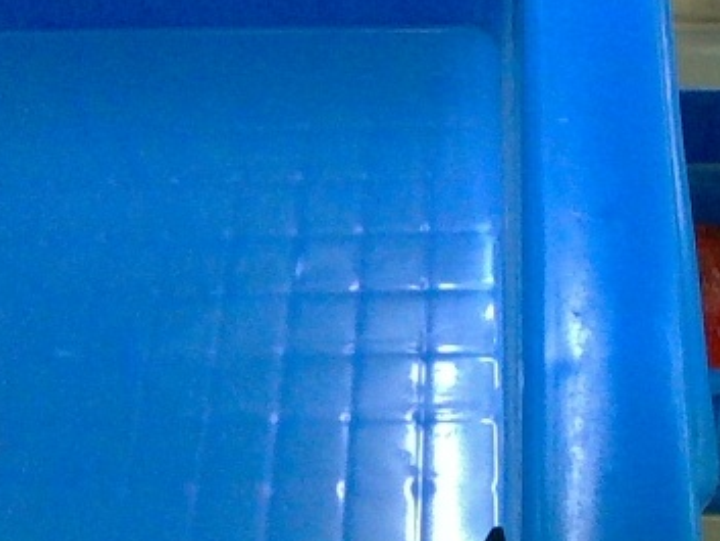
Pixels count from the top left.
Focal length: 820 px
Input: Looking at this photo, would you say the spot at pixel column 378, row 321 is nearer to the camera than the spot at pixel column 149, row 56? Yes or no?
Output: Yes.
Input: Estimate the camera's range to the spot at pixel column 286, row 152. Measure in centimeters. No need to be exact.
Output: Approx. 29 centimeters.
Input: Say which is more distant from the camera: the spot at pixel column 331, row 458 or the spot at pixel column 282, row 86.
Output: The spot at pixel column 282, row 86.
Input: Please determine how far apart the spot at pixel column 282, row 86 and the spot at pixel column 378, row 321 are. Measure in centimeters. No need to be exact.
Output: Approx. 10 centimeters.
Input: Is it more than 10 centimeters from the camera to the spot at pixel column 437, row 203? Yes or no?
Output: Yes.
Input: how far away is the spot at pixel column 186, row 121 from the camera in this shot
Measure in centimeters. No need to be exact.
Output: Approx. 30 centimeters.
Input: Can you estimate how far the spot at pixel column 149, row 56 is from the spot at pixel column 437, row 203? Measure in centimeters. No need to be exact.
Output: Approx. 12 centimeters.
